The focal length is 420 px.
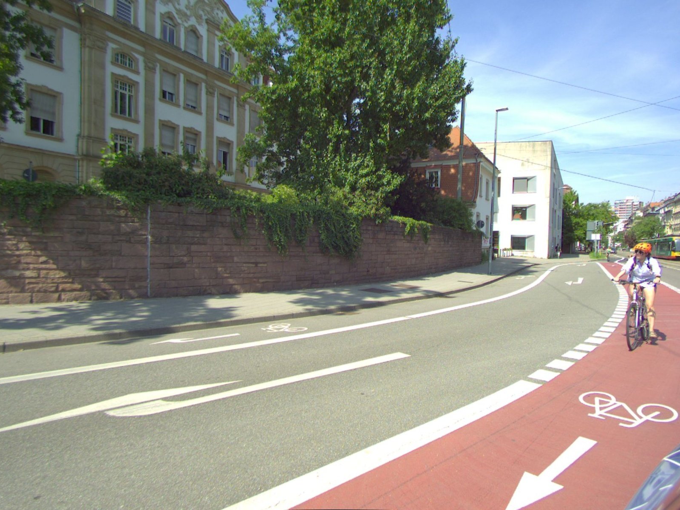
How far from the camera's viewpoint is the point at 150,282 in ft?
33.9

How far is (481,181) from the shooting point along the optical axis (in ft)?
115

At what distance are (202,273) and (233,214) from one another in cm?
171

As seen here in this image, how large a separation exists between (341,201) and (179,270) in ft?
19.8

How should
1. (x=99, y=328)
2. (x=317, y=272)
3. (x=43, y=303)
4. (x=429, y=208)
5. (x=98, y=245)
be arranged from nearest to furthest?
(x=99, y=328) < (x=43, y=303) < (x=98, y=245) < (x=317, y=272) < (x=429, y=208)

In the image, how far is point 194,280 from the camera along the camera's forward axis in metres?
11.0

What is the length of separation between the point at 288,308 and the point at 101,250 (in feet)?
14.8

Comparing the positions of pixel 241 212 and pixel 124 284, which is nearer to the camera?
pixel 124 284

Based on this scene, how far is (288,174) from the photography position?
2560 centimetres

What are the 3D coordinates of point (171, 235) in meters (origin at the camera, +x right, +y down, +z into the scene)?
(-4.23, -0.48, 10.58)

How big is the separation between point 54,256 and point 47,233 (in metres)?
0.50

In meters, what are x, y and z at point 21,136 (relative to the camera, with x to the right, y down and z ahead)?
(-18.84, -6.73, 24.81)

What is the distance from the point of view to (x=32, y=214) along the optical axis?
29.6ft

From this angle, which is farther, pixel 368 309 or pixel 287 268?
pixel 287 268

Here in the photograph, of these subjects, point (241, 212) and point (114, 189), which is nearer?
point (114, 189)

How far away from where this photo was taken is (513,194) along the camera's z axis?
5196cm

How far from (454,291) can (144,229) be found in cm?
1026

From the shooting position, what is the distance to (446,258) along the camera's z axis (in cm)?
2312

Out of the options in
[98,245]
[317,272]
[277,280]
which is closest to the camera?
[98,245]

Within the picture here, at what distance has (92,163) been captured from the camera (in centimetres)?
2750

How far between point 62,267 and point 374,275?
10.0 m

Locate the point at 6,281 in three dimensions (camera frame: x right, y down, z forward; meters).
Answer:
(-7.03, 0.55, 8.87)

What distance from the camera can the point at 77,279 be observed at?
374 inches
